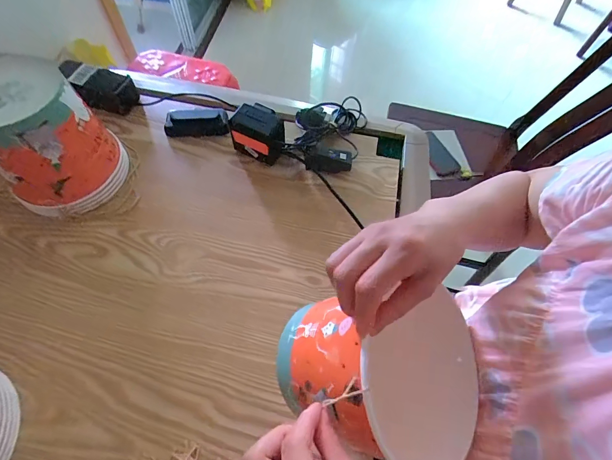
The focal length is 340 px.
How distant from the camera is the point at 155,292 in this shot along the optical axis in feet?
1.488

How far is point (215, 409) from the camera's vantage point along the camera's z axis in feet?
1.279

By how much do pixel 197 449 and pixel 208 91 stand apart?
0.585m

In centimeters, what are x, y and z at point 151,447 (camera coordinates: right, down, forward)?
(-16.8, 23.5, 36.8)

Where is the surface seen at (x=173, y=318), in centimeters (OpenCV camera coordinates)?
(-17.0, 11.4, 43.7)

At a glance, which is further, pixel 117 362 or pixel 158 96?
pixel 158 96

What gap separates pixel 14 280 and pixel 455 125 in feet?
3.800

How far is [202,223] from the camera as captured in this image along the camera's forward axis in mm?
509

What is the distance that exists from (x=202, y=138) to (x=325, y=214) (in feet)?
0.856

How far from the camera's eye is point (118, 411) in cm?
38.5

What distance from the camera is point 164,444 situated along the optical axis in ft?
1.213

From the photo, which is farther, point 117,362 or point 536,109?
point 536,109

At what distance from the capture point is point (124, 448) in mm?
367

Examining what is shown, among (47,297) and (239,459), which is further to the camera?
(47,297)

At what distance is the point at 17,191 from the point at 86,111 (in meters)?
0.140

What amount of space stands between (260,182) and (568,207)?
0.404m

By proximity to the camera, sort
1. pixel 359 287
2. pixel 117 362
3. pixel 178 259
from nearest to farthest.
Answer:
1. pixel 359 287
2. pixel 117 362
3. pixel 178 259

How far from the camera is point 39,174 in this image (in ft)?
1.447

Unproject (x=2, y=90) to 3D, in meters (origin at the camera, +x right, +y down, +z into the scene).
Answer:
(-0.377, -0.172, 0.421)

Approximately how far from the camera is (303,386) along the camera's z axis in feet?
1.001

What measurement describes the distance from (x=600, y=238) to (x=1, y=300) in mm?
657

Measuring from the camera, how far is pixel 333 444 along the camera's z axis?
8.85 inches

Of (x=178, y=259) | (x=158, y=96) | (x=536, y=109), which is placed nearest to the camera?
(x=178, y=259)
